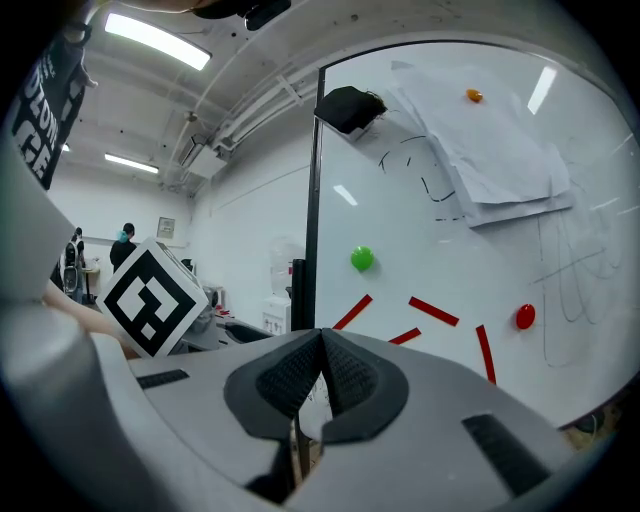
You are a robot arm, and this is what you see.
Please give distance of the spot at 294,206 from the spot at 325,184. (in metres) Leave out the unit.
1.360
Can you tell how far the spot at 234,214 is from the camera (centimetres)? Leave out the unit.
215.3
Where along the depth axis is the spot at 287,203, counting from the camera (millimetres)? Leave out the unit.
1557
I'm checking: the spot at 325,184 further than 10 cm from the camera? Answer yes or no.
Yes
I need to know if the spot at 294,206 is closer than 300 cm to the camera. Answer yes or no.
Yes
